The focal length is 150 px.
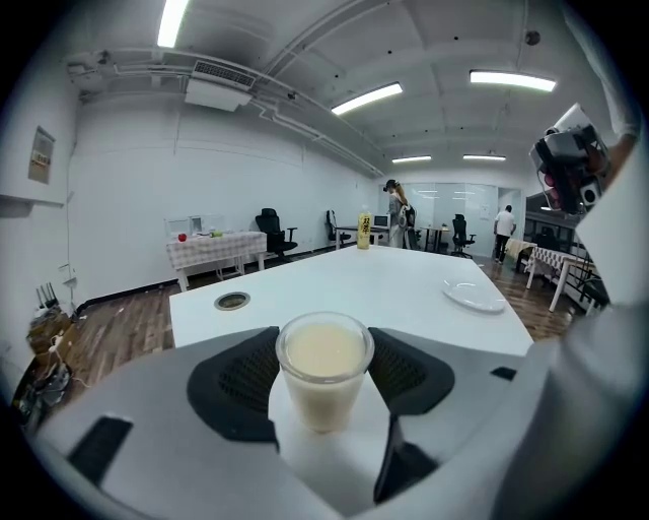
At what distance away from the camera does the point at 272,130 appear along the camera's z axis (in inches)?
96.60

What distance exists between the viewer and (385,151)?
15.780ft

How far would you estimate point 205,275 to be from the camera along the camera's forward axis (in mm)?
2131

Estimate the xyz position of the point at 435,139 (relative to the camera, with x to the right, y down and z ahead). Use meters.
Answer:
(3.342, -3.529, 3.277)

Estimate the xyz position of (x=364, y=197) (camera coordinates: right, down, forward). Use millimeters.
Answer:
(1530, -2255, 5428)

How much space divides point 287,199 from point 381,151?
11.614 feet

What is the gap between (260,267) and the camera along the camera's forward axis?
175.8cm

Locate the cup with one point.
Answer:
[325,378]

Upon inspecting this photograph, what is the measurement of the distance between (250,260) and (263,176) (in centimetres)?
162.5

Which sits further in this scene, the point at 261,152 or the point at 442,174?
the point at 442,174

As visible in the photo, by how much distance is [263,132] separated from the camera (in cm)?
233.8

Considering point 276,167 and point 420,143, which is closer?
point 276,167

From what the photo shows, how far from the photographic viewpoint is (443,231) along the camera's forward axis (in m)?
3.82

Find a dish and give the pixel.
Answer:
(474, 297)

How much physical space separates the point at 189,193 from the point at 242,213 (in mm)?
937

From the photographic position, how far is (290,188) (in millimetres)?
3078

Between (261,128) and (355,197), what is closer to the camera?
(261,128)

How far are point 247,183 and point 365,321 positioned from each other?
2.96 meters

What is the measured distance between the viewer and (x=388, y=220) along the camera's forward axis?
232.6 centimetres
